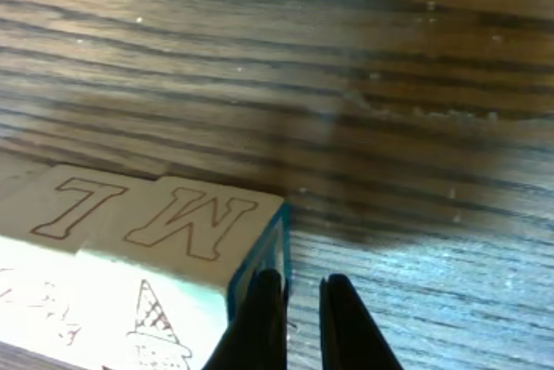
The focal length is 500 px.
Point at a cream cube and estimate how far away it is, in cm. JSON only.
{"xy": [172, 258], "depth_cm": 8.7}
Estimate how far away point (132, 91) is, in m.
0.109
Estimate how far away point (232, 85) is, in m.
0.100
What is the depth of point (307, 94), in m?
0.096
